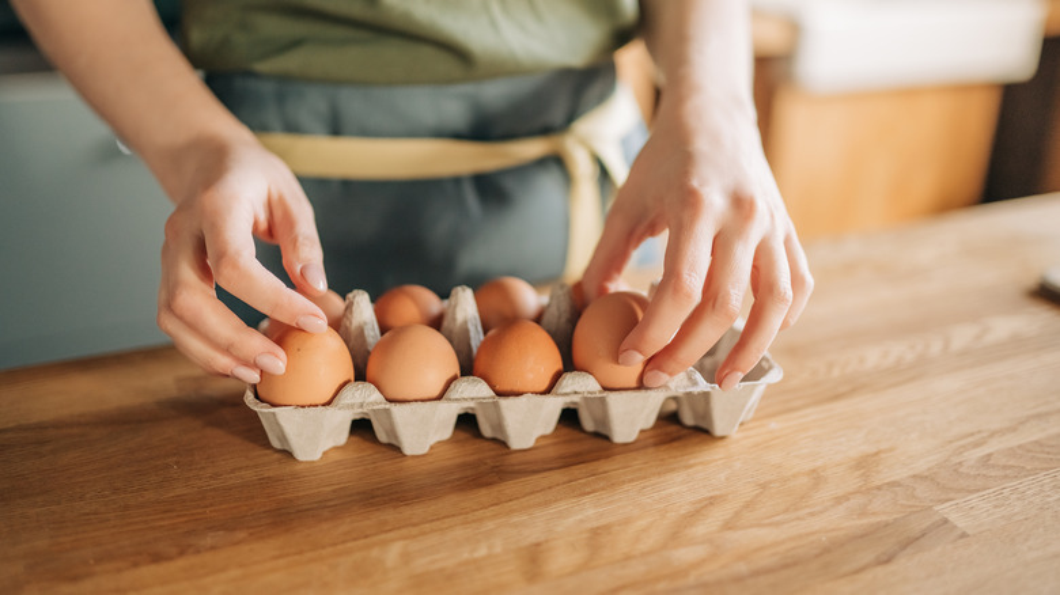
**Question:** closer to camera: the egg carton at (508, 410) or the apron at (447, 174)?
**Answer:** The egg carton

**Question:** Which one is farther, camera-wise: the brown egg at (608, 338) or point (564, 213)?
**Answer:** Point (564, 213)

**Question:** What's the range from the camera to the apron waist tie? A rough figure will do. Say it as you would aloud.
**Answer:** Sixty-four centimetres

